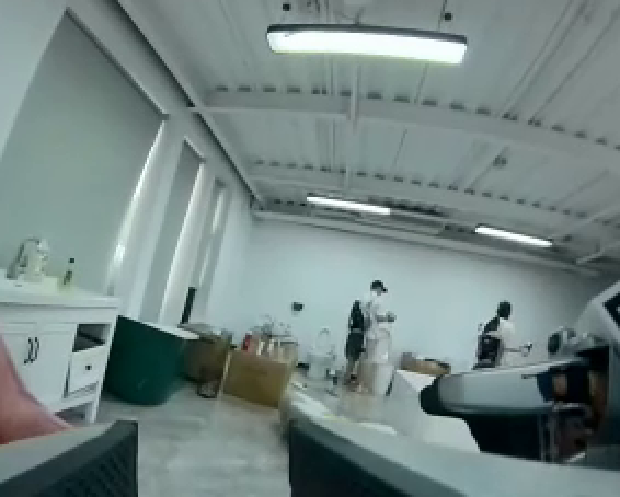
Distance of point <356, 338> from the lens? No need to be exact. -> Point <356, 338> lies at roughly 5.15 m from the camera.
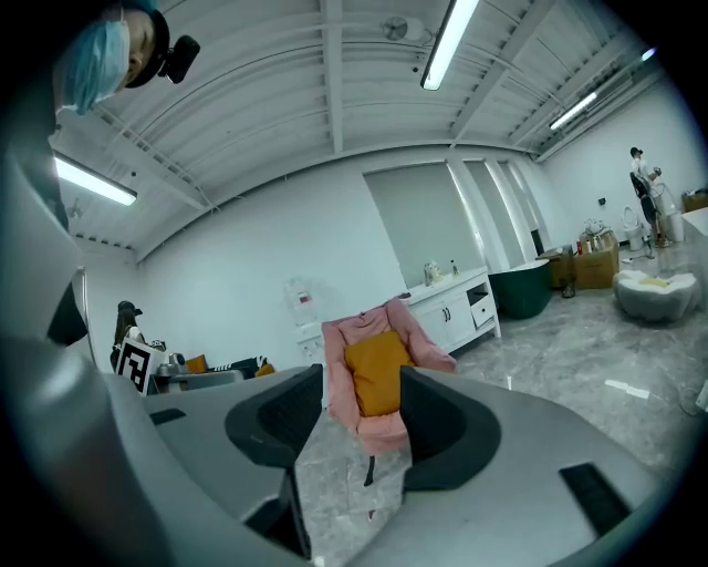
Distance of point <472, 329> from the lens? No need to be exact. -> Point <472, 329> lies at roughly 1.47 m from the camera.
